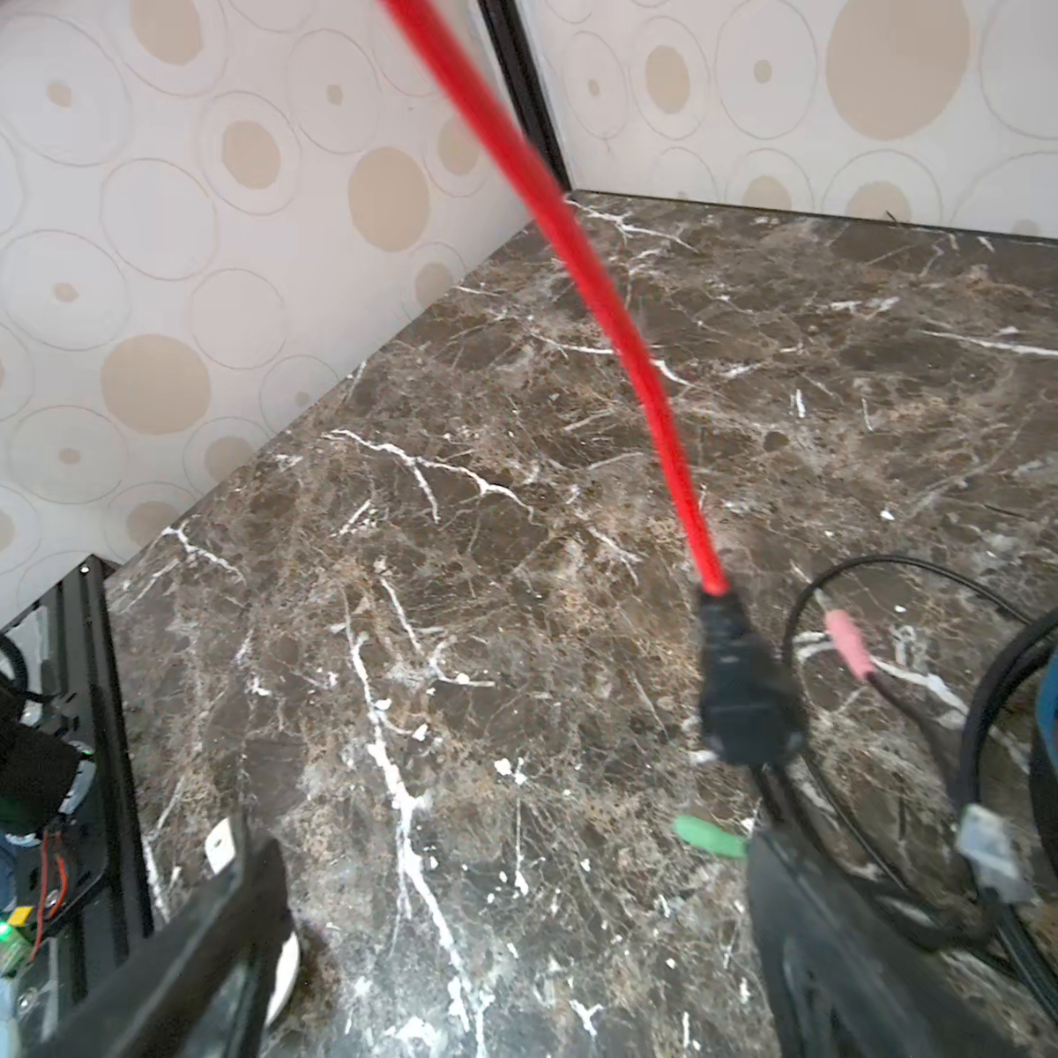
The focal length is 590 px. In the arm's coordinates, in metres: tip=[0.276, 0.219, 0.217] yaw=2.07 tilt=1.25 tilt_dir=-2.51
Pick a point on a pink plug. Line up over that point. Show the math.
Pink plug: pixel (843, 629)
Going straight down, the gripper lands at: (709, 1014)
Gap right in the image ≈ 0.099 m
Gap up in the image ≈ 0.141 m
Image right, in the arm's axes = (cos(yaw), sin(yaw)) = (cos(2.07), sin(2.07)) = (-0.479, 0.878)
Image up, in the arm's axes = (-sin(yaw), cos(yaw)) = (-0.878, -0.479)
Move = gap right × image right + gap up × image up = 0.099 × (-0.479, 0.878) + 0.141 × (-0.878, -0.479) = (-0.171, 0.019) m
Goal = tip + move = (0.276, 0.219) + (-0.171, 0.019) = (0.105, 0.238) m
Distance to move = √((-0.171)² + 0.019²) = 0.172 m
Lined up to begin with (within 0.02 m)? 0.172 ≥ 0.02, so no
